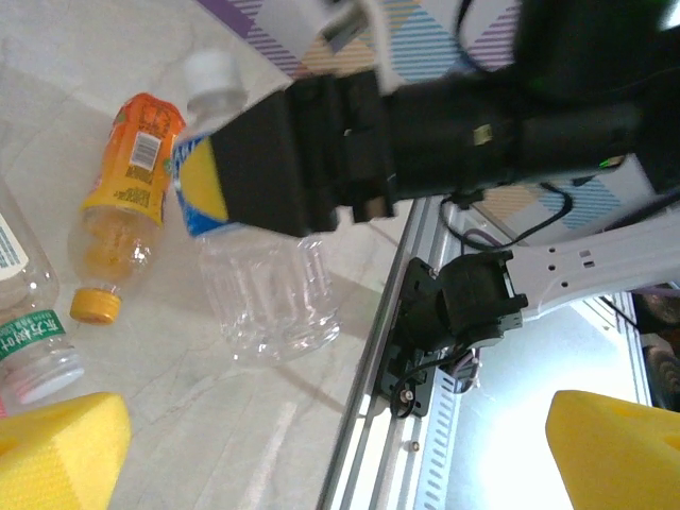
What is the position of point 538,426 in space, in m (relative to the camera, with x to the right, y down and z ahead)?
(0.278, 0.232, 0.563)

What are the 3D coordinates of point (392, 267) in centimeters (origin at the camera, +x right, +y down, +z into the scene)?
(7.6, 1.4, 54.0)

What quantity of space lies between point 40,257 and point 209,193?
171 millimetres

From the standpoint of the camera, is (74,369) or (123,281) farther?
(123,281)

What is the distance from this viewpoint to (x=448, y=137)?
0.18m

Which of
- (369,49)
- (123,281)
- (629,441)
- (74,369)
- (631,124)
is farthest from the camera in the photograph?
(369,49)

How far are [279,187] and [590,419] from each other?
0.13 meters

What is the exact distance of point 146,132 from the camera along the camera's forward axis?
352 millimetres

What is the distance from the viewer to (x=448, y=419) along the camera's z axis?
482 mm

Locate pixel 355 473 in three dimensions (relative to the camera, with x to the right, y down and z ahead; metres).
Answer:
(0.020, 0.205, 0.391)

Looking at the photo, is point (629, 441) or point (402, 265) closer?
point (629, 441)

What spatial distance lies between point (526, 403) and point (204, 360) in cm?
44.6

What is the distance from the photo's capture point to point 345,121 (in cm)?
16.8

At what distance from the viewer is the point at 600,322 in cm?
78.9

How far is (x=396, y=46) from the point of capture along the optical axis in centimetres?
58.7

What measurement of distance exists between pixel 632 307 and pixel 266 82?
2.918 ft

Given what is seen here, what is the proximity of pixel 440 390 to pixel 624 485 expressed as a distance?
1.466 ft

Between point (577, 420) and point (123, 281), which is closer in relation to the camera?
point (577, 420)

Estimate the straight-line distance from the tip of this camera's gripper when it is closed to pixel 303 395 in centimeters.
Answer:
32.0

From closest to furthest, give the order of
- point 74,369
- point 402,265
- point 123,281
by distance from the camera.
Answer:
point 74,369 < point 123,281 < point 402,265

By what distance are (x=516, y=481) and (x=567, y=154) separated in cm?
46.7

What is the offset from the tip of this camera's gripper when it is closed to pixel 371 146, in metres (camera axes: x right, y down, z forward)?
(0.014, -0.078, 0.071)

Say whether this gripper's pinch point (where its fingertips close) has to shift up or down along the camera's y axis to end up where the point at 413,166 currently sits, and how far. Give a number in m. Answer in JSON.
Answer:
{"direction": "up", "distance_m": 0.076}

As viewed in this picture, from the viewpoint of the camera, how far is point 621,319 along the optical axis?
84.7 cm

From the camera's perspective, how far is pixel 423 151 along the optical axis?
0.18 meters

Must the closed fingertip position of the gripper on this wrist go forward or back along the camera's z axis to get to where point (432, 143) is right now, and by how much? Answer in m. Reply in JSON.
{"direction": "forward", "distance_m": 0.089}

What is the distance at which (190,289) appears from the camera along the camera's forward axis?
0.38m
